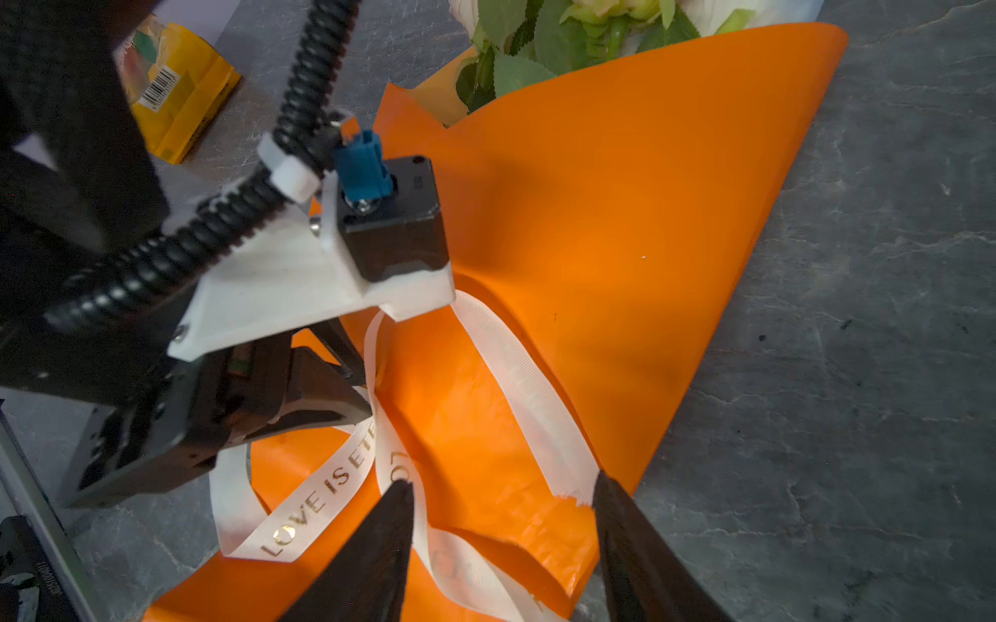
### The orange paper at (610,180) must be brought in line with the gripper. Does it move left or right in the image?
left

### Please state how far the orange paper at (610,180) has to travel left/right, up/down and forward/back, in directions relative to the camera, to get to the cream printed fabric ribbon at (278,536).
left 16.9 cm, down 16.9 cm, forward 1.1 cm

